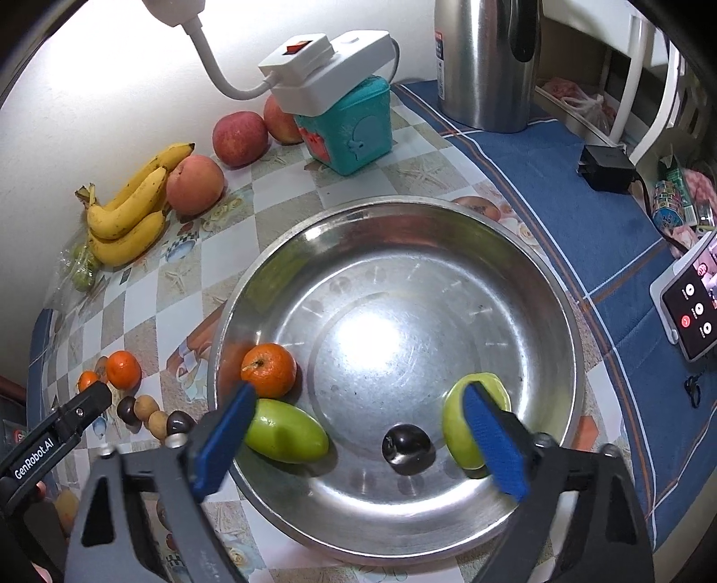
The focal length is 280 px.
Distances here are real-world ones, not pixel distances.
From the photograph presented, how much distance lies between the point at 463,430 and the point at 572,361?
0.078m

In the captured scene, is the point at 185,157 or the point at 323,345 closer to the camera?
the point at 323,345

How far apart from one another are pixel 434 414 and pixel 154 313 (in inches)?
10.91

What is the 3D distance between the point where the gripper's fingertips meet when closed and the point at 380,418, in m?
0.050

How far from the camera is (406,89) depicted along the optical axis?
31.5 cm

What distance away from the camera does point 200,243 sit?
25.4 cm

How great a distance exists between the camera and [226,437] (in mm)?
76

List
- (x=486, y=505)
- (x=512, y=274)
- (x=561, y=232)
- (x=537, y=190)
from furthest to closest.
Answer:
(x=537, y=190)
(x=561, y=232)
(x=512, y=274)
(x=486, y=505)

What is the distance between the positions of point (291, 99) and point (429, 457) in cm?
26.7

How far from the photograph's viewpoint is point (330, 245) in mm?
199

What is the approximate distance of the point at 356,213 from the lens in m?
0.190

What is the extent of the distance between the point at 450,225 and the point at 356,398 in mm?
134

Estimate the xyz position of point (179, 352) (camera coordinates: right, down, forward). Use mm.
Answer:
(-161, 39, 210)

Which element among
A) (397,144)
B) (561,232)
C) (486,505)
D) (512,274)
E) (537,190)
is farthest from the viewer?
(397,144)

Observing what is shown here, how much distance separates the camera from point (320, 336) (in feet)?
0.630

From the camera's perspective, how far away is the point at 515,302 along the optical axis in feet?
0.544

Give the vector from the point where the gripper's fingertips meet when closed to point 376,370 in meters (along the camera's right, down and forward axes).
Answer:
(0.012, 0.004, 0.047)

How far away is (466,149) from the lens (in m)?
0.241

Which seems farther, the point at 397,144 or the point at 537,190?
the point at 397,144

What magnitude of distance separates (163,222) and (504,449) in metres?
0.385

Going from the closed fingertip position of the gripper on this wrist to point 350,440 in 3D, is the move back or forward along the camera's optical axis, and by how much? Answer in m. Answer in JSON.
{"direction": "forward", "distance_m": 0.033}

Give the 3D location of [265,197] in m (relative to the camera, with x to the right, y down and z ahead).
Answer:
(-0.095, -0.116, 0.260)

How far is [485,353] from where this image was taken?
166 millimetres

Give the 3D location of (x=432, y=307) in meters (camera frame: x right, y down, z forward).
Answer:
(0.052, -0.001, 0.185)

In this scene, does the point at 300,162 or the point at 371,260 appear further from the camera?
the point at 300,162

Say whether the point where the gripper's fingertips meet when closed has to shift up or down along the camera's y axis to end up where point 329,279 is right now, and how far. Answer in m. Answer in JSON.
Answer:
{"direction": "up", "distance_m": 0.058}

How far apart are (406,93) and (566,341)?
383 mm
